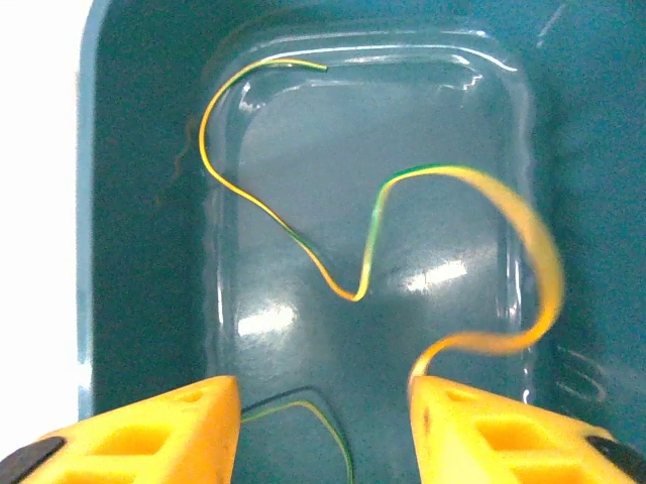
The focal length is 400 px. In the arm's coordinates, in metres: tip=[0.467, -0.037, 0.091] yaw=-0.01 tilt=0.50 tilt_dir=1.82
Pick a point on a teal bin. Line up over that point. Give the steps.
Teal bin: pixel (521, 91)
Going straight down, the gripper lands at: (348, 336)
Offset right in the image ~ 0.069 m
Offset up in the image ~ 0.099 m
Image right, in the arm's axes = (cos(yaw), sin(yaw)) = (cos(-0.01), sin(-0.01)) = (1.000, -0.010)
Image up, in the arm's axes = (-sin(yaw), cos(yaw)) = (0.010, 1.000)
Move = offset right * image right + offset up * image up = 0.069 * (1.000, -0.010) + 0.099 * (0.010, 1.000) = (0.070, 0.098) m
New position = tip + move = (0.467, -0.037) + (0.070, 0.098) = (0.537, 0.061) m
Length of the move = sqrt(0.070**2 + 0.098**2) = 0.120 m
Already lined up (within 0.02 m)? 0.120 >= 0.02, so no
